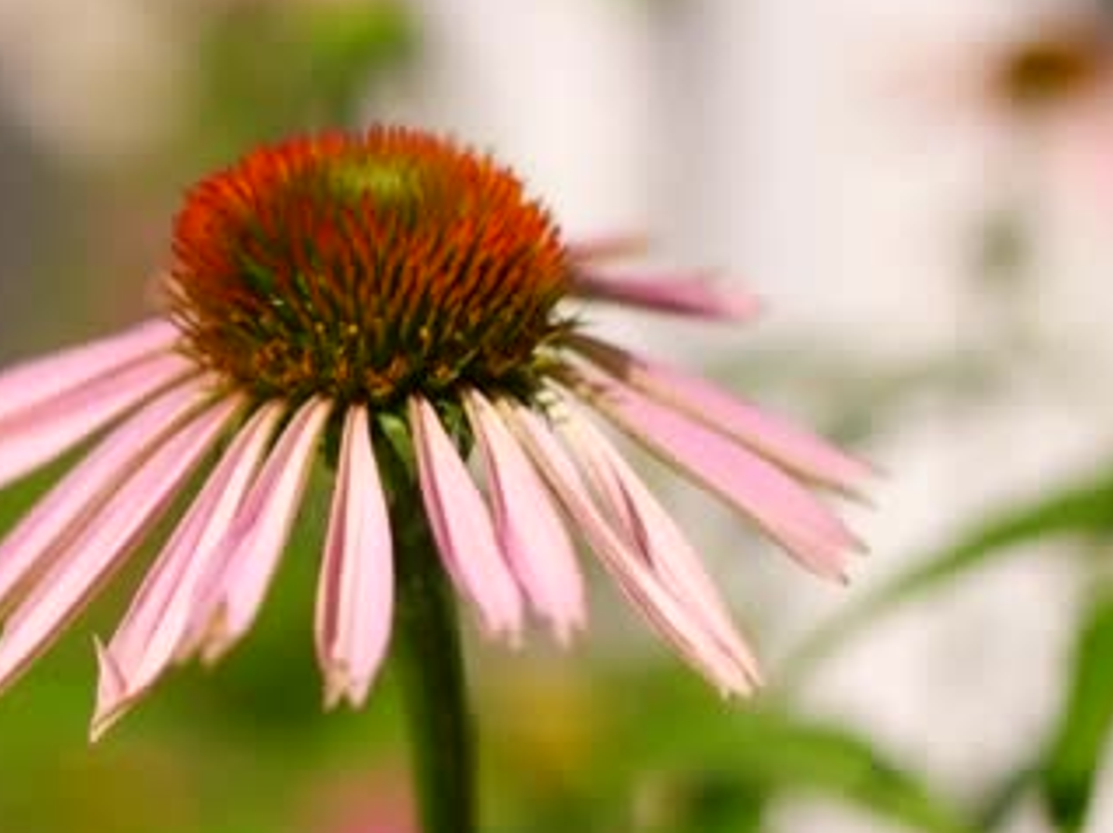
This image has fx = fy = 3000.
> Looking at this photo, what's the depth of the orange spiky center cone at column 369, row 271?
25.2 cm
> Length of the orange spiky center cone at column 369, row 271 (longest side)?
3.4 cm
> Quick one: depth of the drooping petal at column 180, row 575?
22.9 cm
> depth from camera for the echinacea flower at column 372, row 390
24.7 cm
